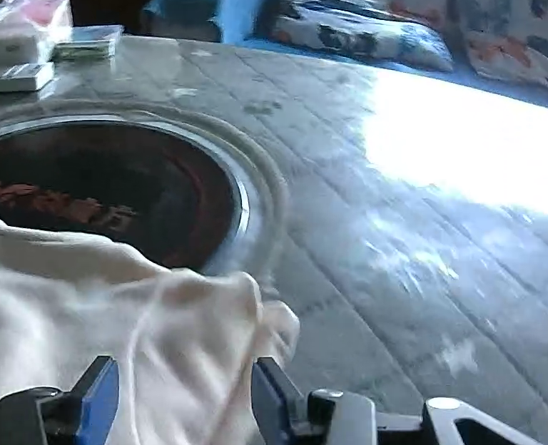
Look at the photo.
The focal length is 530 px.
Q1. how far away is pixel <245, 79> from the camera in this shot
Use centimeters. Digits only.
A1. 50.7

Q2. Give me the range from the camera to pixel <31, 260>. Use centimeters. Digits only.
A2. 24.1

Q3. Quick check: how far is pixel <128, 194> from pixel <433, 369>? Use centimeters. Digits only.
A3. 21.7

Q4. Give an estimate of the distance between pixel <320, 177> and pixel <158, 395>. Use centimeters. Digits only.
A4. 22.1

